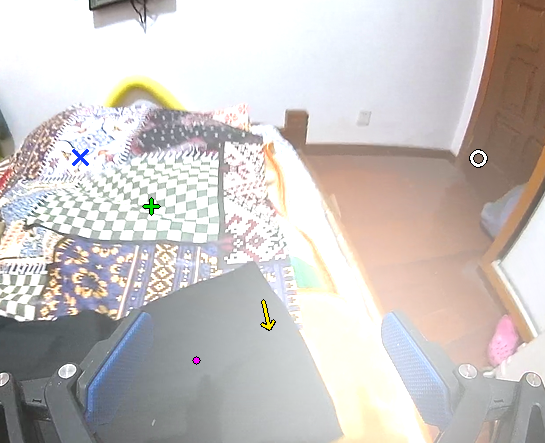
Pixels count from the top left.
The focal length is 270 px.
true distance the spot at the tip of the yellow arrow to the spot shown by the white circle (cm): 199.8
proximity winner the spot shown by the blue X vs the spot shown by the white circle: spot shown by the blue X
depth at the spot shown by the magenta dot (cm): 20.4
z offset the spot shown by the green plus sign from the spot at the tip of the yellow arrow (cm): 15.0
